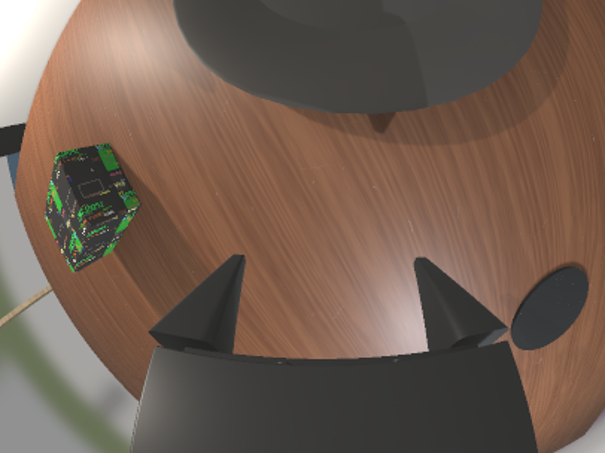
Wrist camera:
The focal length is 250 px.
What is the distance between the camera and the box at pixel [88, 204]? Give it in mm. Reply in plain English.
Answer: It's roughly 159 millimetres from the lens.
What is the distance between the camera and point [385, 279]? Give it in mm. Reply in plain English.
Answer: It's roughly 175 millimetres from the lens.
What is the distance between the camera and the plate at pixel [358, 17]? Give it in mm. Reply in plain English.
Answer: It's roughly 114 millimetres from the lens.
